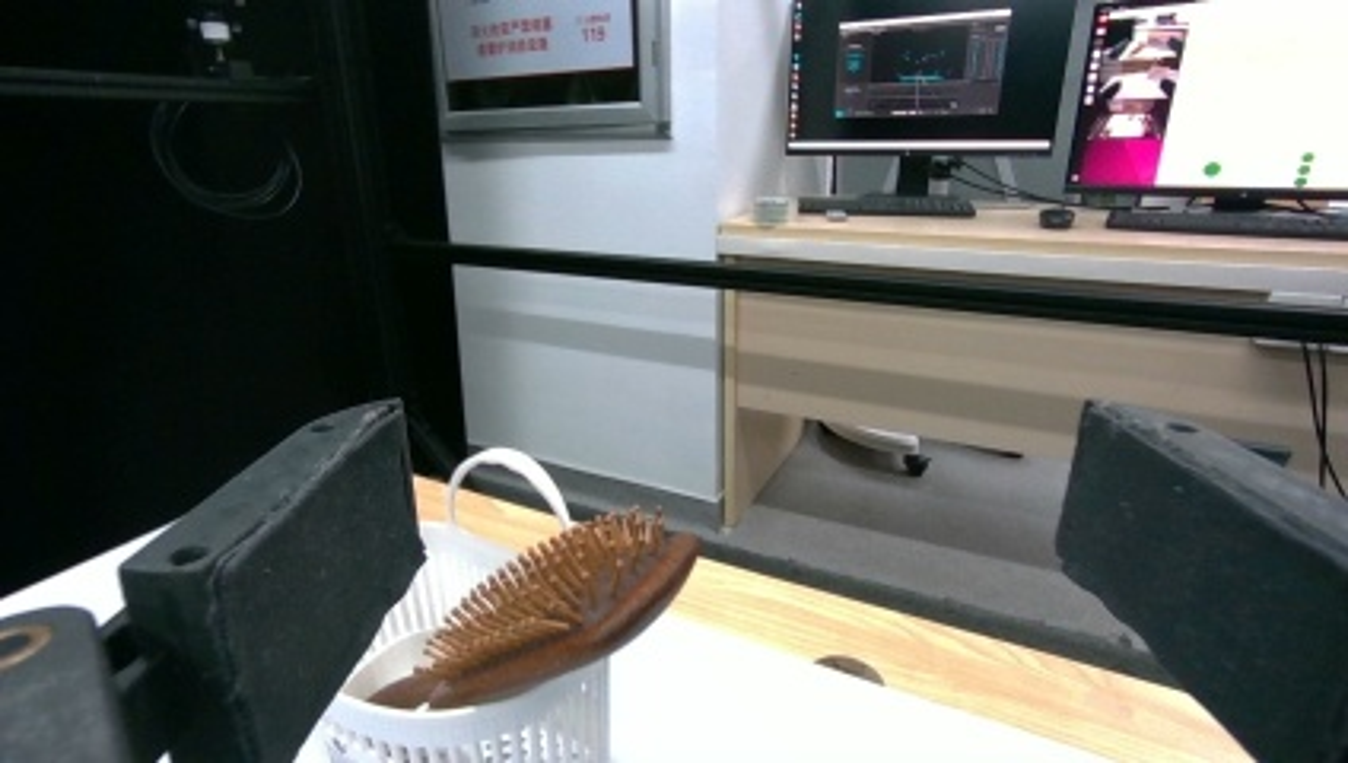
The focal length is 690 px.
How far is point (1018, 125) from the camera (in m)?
1.49
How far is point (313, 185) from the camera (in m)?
1.49
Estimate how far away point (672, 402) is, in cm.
164.0
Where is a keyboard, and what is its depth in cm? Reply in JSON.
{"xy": [1228, 224], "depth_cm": 123.2}
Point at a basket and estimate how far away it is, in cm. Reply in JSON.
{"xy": [545, 723], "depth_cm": 29.1}
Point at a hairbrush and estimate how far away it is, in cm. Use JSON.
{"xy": [577, 596], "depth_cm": 24.8}
